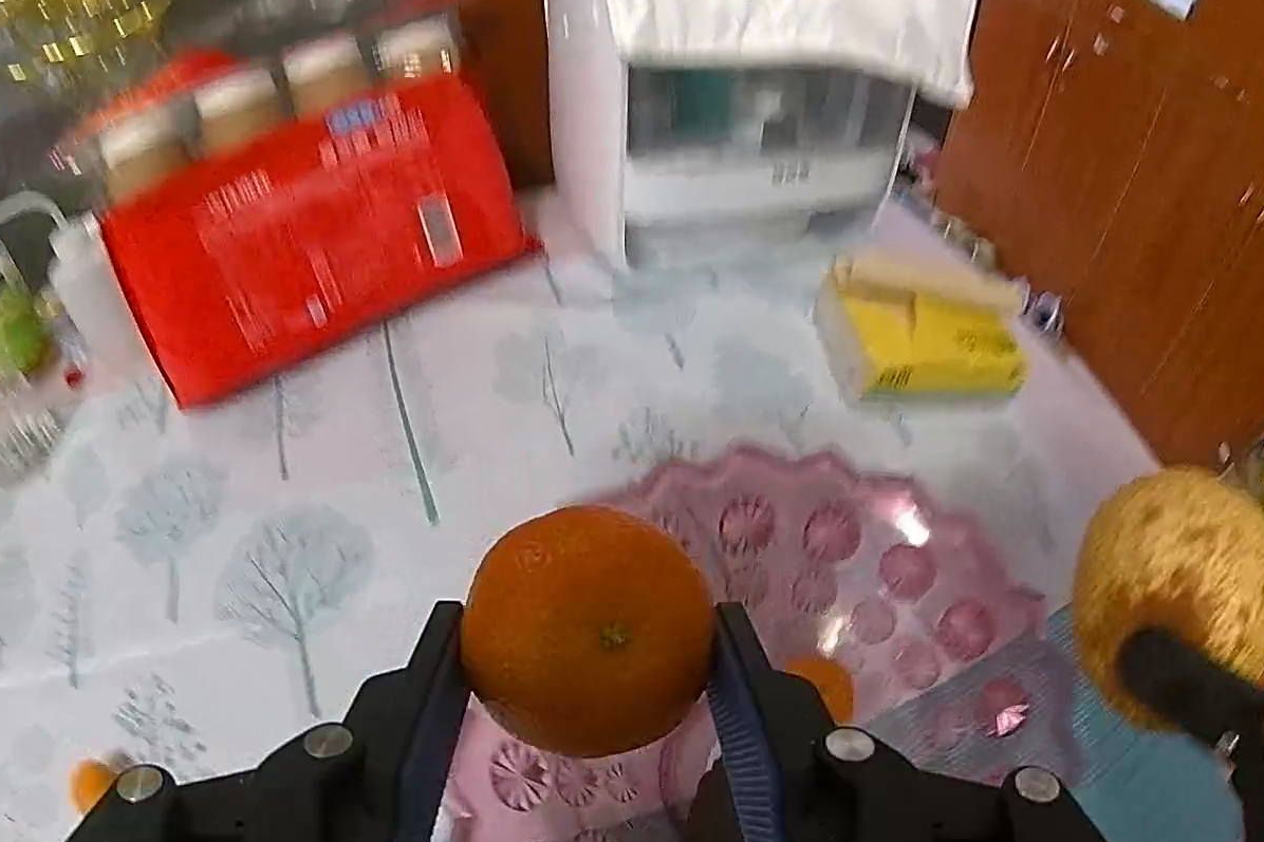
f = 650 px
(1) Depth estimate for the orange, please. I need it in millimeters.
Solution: 96 millimetres
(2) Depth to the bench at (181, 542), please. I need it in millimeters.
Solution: 346 millimetres
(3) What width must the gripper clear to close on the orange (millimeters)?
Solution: 41 millimetres
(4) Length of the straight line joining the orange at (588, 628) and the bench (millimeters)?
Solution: 352 millimetres
